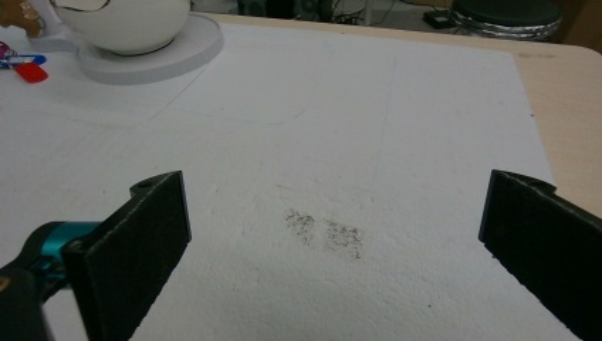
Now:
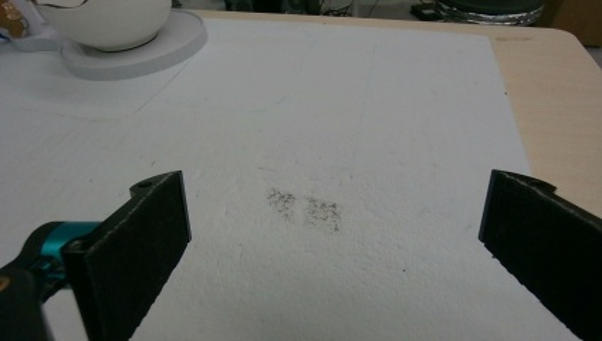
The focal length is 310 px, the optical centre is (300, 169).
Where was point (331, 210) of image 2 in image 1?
[352, 236]
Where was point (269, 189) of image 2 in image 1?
[287, 210]
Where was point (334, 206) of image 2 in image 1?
[355, 231]
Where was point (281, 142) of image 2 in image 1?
[300, 159]
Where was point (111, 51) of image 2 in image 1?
[127, 55]
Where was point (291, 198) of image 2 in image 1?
[310, 220]
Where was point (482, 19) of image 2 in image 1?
[498, 30]
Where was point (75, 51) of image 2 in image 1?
[91, 54]
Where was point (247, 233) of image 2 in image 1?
[265, 257]
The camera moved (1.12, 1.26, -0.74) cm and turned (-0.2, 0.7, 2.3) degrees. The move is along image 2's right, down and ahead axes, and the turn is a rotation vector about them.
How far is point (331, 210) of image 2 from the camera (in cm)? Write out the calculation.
Same point in image 1: (352, 236)
Lens distortion: small
Without the rotation = (352, 236) rotated by (0.2, -0.7, -2.3) degrees = (351, 233)
Disparity in y = 233 - 210 = 23 px
Pixels from centre = 233 - 169 = 64 px
Depth = (focal length * move down - pixels from centre * move ahead) / disparity = (310 * 1.26 - 64 * (-0.74)) / 23 = (390.6 - (-47.36)) / 23 = 437.96 / 23 = 19.0 cm
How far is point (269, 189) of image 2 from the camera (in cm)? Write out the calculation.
Same point in image 1: (287, 210)
Lens distortion: small
Without the rotation = (287, 210) rotated by (0.2, -0.7, -2.3) degrees = (285, 209)
Disparity in y = 209 - 189 = 20 px
Pixels from centre = 209 - 169 = 40 px
Depth = (focal length * move down - pixels from centre * move ahead) / disparity = (310 * 1.26 - 40 * (-0.74)) / 20 = (390.6 - (-29.6)) / 20 = 420.2 / 20 = 21.0 cm
